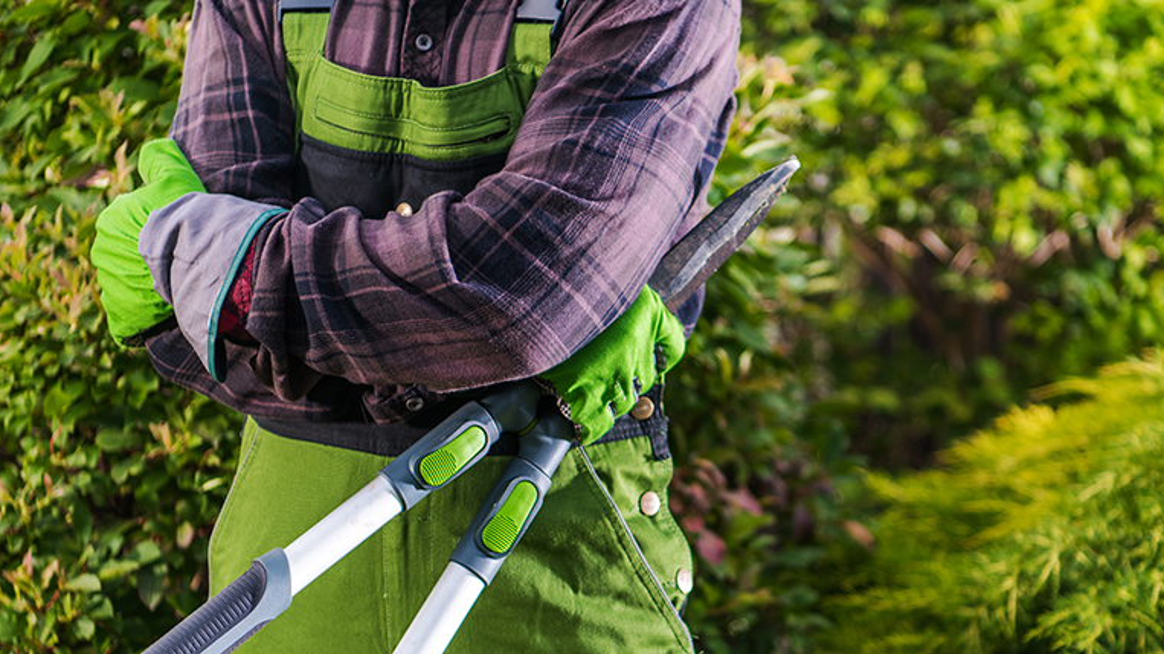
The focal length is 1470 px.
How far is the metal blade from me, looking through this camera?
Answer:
around 4.5 ft
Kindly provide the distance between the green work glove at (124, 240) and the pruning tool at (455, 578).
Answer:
around 1.5 ft
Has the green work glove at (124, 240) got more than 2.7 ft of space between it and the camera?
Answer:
yes
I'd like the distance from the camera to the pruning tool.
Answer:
around 4.1 ft
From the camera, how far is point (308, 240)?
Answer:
around 4.1 ft
